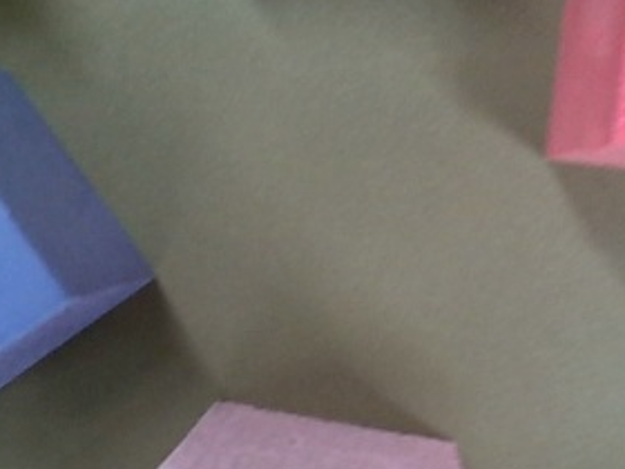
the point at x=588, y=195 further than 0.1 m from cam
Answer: Yes.
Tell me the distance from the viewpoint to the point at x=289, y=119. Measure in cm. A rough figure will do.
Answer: 21 cm.
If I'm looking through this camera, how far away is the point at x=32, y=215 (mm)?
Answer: 166 mm.
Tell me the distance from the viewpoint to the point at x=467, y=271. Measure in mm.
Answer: 208 mm.
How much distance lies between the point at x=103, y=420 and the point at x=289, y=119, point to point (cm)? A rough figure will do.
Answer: 9 cm.
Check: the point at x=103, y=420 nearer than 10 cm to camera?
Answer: No.
